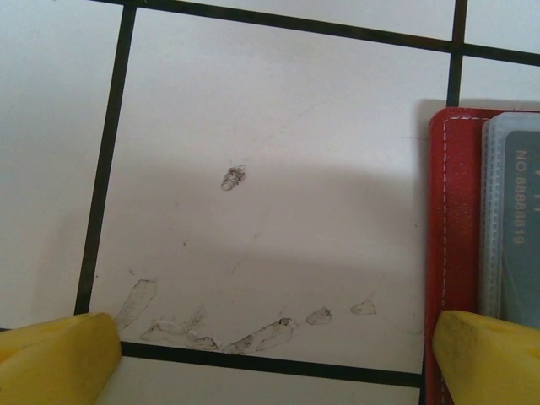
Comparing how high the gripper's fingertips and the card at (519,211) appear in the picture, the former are lower.
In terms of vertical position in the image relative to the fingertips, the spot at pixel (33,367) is further down.
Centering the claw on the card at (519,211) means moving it 6.6 cm to the right and 3.1 cm up.
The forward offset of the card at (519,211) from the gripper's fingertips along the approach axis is 1.0 cm.
